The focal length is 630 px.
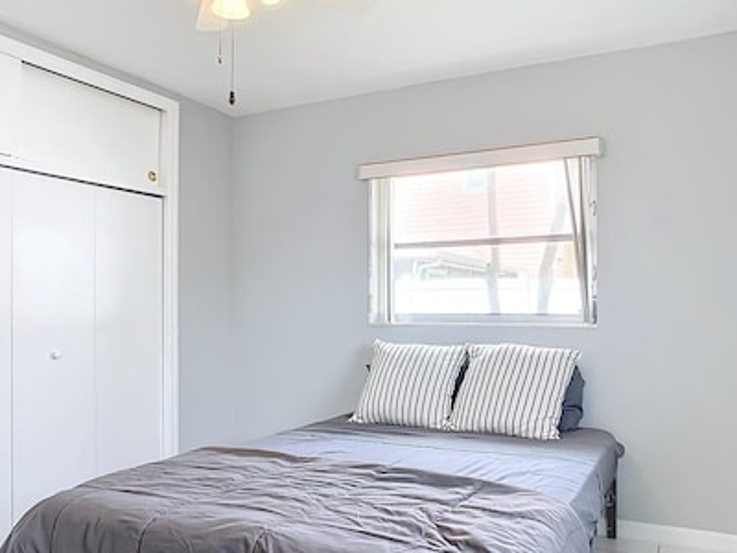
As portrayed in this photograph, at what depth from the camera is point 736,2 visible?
259 centimetres

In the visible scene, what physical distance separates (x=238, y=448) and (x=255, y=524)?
2.97 feet

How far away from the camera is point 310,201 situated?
4.02 meters

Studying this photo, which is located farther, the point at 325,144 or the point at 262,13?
the point at 325,144

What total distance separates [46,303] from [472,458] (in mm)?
2217

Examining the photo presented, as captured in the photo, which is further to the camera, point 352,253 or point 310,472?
point 352,253

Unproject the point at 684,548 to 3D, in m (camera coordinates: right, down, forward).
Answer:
(1.49, 1.28, 2.85)

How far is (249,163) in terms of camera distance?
4286mm

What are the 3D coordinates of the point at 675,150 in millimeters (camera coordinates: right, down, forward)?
(1487, -610, 2968)

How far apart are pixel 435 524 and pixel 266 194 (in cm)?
292

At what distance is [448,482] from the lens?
205cm

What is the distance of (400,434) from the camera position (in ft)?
9.62

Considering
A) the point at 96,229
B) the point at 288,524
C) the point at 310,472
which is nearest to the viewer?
the point at 288,524

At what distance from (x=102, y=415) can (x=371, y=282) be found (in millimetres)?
1644

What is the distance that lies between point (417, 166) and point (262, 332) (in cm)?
149

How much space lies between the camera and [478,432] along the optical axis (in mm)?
2915

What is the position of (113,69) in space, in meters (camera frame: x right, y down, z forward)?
(-1.38, -1.13, 3.55)

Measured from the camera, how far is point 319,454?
2469 millimetres

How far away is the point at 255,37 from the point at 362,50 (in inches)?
20.6

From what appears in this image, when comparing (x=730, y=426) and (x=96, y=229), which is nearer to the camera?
(x=730, y=426)

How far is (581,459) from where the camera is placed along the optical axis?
7.86ft

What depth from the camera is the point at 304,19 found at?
2.86m

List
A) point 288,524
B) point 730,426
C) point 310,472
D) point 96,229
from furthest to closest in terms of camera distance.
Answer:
1. point 96,229
2. point 730,426
3. point 310,472
4. point 288,524
